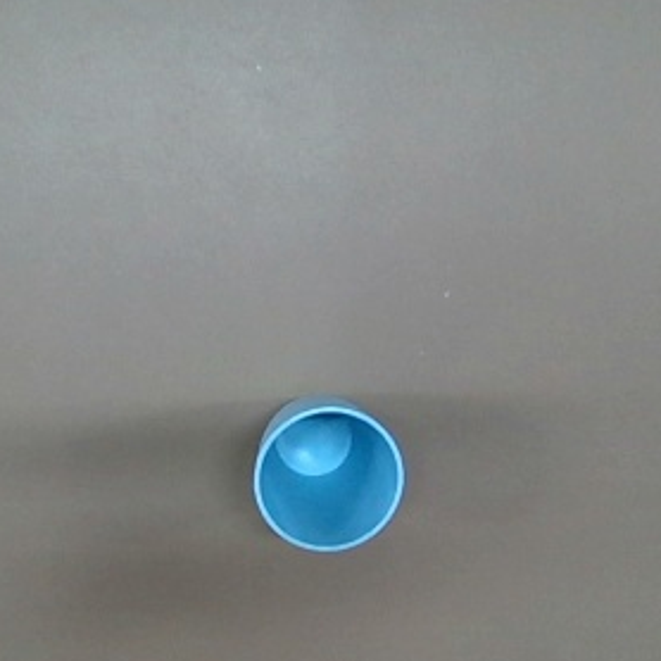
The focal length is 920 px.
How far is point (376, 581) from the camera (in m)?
0.59
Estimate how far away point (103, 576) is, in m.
0.58
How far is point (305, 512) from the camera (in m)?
0.55
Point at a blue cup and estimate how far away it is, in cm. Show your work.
Position in the image: (329, 471)
Endpoints: (255, 474), (403, 474)
Size in pixels = 403 - 255 = 148 px
Physical size ≈ 8.9 cm
Distance from the camera = focal length * physical size / size in pixels = 920 * 8.9 / 148 = 55.3 cm
